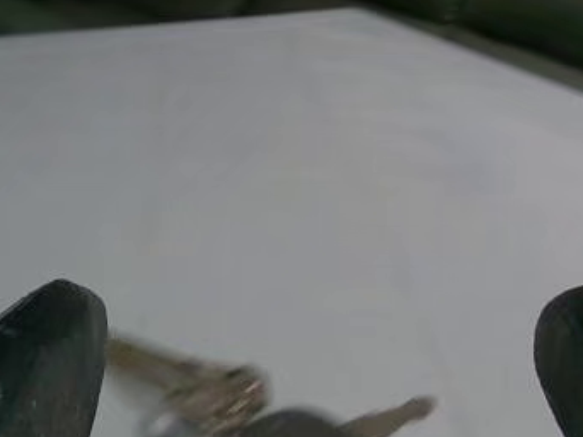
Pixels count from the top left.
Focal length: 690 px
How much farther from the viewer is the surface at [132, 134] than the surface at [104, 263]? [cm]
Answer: About 10.9cm
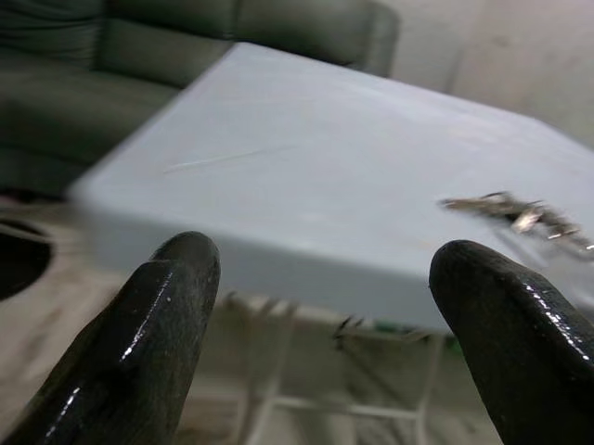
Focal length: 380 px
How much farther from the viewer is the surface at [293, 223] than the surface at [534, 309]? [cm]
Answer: About 17.1cm
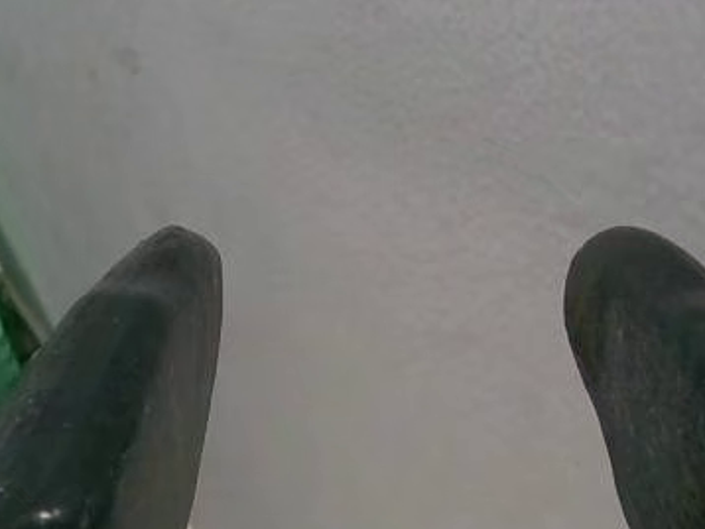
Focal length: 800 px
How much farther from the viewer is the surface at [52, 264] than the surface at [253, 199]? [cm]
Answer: About 48.7cm
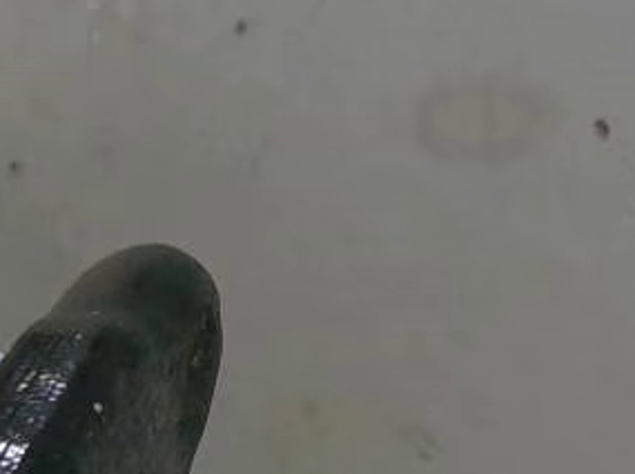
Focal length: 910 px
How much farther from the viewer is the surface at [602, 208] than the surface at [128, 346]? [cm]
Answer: About 32.9cm
